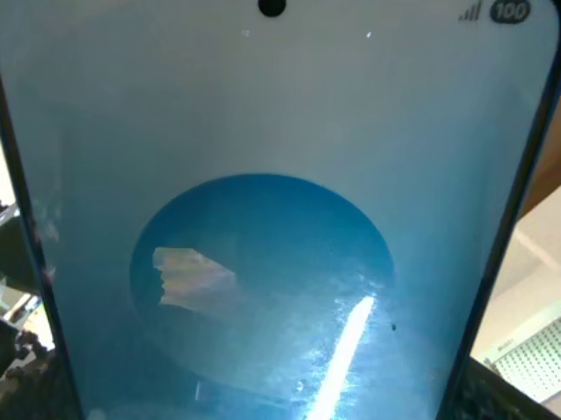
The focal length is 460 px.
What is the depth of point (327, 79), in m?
0.061
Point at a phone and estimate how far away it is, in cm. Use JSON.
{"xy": [274, 117], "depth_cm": 6.3}
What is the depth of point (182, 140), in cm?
6.5
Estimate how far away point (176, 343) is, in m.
0.081
